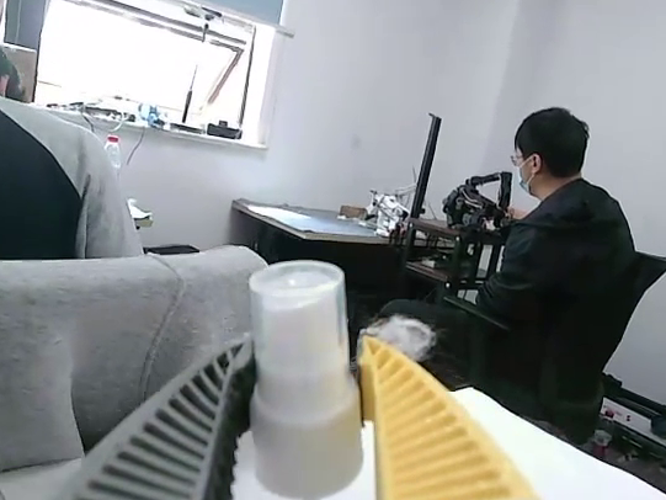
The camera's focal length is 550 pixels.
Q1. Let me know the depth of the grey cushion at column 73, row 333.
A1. 0.45 metres

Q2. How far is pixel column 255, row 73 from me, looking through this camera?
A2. 2.63 metres

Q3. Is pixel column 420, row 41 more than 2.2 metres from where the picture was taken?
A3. yes

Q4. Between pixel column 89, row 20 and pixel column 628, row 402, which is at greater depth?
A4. pixel column 89, row 20

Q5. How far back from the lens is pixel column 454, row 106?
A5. 3.12 metres

